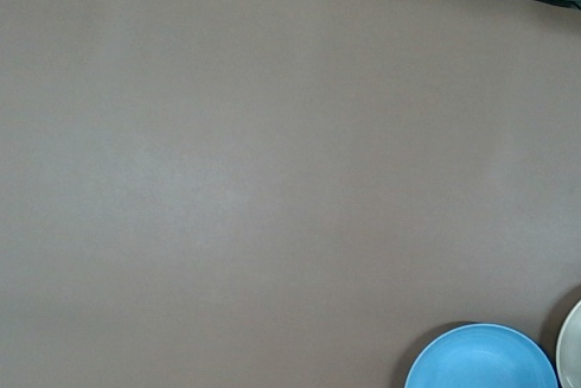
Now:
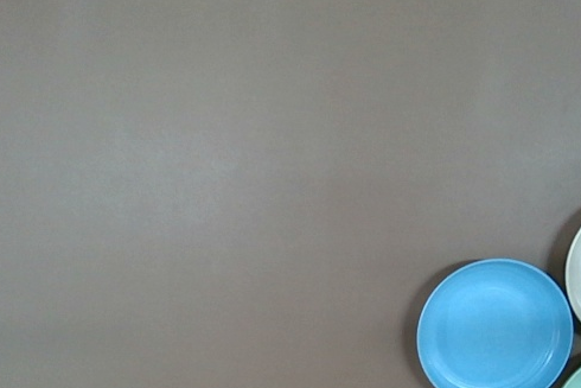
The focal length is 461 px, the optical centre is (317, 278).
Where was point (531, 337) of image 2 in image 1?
out of view
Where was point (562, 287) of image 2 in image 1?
[552, 361]
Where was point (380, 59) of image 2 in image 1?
[402, 118]
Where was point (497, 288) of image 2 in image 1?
[488, 353]
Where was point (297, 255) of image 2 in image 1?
[296, 293]
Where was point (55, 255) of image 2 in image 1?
[58, 260]
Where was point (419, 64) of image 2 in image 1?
[439, 127]
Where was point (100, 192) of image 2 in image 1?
[112, 205]
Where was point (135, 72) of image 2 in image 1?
[166, 96]
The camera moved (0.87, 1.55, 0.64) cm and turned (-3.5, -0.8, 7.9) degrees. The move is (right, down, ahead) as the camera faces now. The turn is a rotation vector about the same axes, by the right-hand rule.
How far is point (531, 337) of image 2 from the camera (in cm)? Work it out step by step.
Same point in image 1: out of view, so can't triangulate
Depth by eye ~ 59.1 cm
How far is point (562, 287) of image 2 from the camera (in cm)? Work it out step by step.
Same point in image 1: (552, 361)
Lens distortion: small
Corrected for the turn = (552, 361) rotated by (3.5, 0.8, -7.9) degrees = (566, 299)
Disparity in y = 299 - 287 = 12 px
Pixels from centre = 299 - 278 = 21 px
Depth = (focal length * move down - pixels from centre * move ahead) / disparity = (461 * 1.55 - 21 * 0.64) / 12 = (714.55 - 13.44) / 12 = 701.11 / 12 = 58.4 cm
